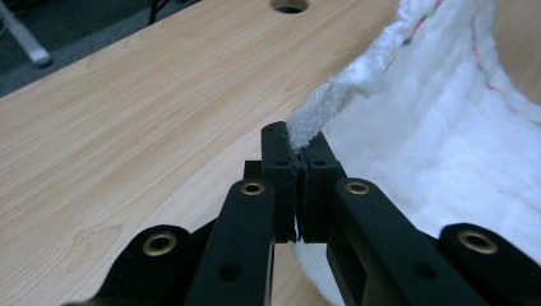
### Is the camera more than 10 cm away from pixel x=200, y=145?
Yes

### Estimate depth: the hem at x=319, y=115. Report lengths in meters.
0.096 m

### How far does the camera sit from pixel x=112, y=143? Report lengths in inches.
8.7 in

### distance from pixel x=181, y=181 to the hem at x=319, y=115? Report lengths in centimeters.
13.9 cm

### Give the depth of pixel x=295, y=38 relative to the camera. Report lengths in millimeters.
306 mm

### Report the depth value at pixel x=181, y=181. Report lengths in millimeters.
203 mm

